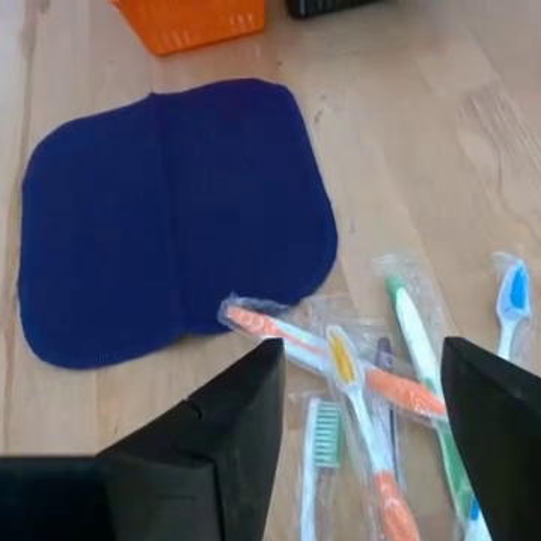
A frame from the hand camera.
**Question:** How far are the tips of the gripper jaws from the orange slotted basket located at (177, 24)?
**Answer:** 32.6 cm

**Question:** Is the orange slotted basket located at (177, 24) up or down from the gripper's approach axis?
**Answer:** up

